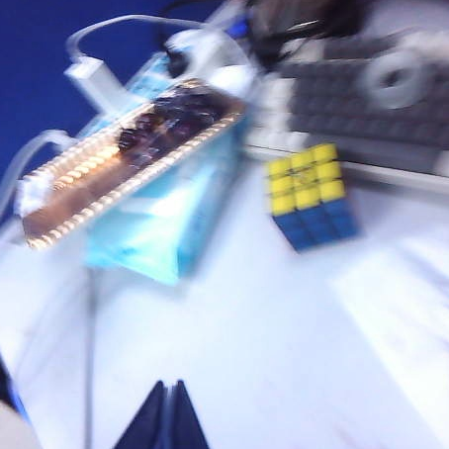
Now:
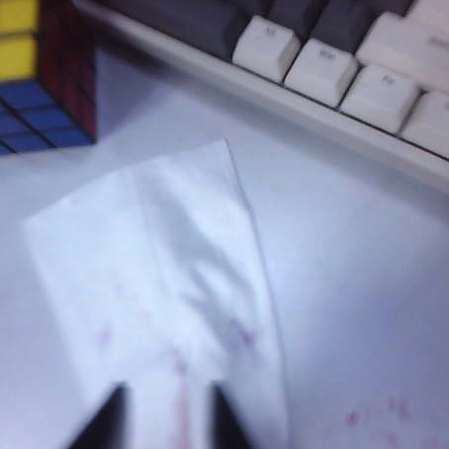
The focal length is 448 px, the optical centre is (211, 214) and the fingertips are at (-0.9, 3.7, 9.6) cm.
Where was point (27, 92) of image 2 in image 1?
[338, 205]
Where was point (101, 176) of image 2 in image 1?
[375, 253]
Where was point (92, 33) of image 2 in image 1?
[351, 178]
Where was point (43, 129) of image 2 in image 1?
[338, 227]
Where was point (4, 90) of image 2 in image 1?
[328, 205]
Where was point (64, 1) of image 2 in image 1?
[341, 163]
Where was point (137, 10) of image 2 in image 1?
[378, 159]
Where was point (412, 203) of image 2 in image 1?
out of view
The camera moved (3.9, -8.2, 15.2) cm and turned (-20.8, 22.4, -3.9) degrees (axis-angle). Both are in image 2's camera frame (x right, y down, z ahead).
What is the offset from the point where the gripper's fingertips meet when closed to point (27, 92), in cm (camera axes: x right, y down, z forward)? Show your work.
Same point in image 1: (338, 205)
Lens distortion: small
Corrected for the turn = (338, 205) rotated by (20.8, -22.4, 3.9) degrees = (166, 38)
Disparity in x = 166 − 27 = 139 px
Pixels from centre = 166 − 211 = -45 px
Depth = (focal length × move right − pixels from centre × move ahead) / disparity = (448 × 3.9 − (-45) × 15.2) / 139 = (1747.2 − (-684)) / 139 = 2431.2 / 139 = 17.5 cm
Right of the camera = (x − centre x) × depth / focal length = (27 − 211) × 17.5 / 448 = -7.2 cm
Down from the camera = (y − centre y) × depth / focal length = (92 − 214) × 17.5 / 448 = -4.8 cm
Offset = (right, down, depth) − fingertips = (-7.2, -4.8, 17.5) − (-0.9, 3.7, 9.6) = (-6.3, -8.5, 7.9) cm
Would the fingertips close on that exact spot? no
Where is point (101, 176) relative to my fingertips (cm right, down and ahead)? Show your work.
Same point in image 1: (375, 253)
Lens distortion: small
Corrected for the turn = (375, 253) rotated by (20.8, -22.4, 3.9) degrees = (196, 93)
Disparity in x = 196 − 101 = 95 px
Pixels from centre = 196 − 211 = -15 px
Depth = (focal length × move right − pixels from centre × move ahead) / disparity = (448 × 3.9 − (-15) × 15.2) / 95 = (1747.2 − (-228)) / 95 = 1975.2 / 95 = 20.8 cm
Right of the camera = (x − centre x) × depth / focal length = (101 − 211) × 20.8 / 448 = -5.1 cm
Down from the camera = (y − centre y) × depth / focal length = (176 − 214) × 20.8 / 448 = -1.8 cm
Offset = (right, down, depth) − fingertips = (-5.1, -1.8, 20.8) − (-0.9, 3.7, 9.6) = (-4.2, -5.5, 11.2) cm
Would the fingertips close on that exact spot? no
